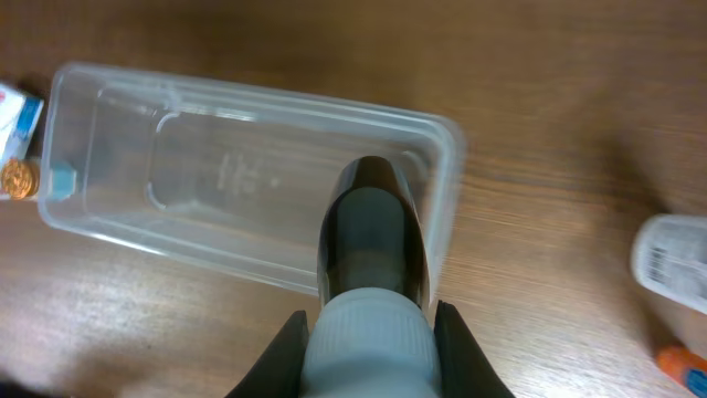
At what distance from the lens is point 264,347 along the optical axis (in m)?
0.36

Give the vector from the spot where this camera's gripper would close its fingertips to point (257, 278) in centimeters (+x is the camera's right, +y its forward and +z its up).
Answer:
(-9.3, 26.8, -4.6)

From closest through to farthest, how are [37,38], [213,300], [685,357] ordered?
[685,357]
[213,300]
[37,38]

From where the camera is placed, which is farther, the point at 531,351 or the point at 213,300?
the point at 213,300

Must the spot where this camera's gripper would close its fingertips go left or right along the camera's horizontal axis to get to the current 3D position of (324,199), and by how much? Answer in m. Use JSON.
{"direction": "left", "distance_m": 0.025}

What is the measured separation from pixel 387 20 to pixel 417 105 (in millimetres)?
86

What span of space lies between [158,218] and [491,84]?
35.9 centimetres

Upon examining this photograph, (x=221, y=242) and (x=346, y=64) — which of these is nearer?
(x=346, y=64)

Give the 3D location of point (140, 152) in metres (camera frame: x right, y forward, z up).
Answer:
(-0.226, 0.385, 0.049)

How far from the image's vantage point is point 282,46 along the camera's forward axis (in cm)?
35.4

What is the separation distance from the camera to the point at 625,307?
301 mm

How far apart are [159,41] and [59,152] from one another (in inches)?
6.85

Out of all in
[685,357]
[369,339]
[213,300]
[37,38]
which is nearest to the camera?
[369,339]

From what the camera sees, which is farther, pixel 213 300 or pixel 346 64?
pixel 213 300

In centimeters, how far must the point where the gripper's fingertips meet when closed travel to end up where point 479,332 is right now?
27.2

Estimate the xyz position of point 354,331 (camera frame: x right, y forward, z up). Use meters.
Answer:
(0.001, 0.071, -0.026)

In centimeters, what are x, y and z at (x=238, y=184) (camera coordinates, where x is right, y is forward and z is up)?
(-11.4, 36.3, 1.4)

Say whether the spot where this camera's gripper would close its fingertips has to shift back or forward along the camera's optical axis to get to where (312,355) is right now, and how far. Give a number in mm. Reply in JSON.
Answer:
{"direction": "back", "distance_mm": 23}

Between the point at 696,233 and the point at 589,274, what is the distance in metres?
0.08

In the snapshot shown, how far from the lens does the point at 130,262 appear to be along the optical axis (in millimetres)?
390

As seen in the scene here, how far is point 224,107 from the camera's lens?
1.198 ft

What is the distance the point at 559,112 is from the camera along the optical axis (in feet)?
1.01

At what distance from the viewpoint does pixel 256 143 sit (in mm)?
358

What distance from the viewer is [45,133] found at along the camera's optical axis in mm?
396

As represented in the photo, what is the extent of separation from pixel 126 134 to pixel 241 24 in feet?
0.56

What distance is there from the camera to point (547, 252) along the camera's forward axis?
1.024 ft

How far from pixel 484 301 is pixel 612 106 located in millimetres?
200
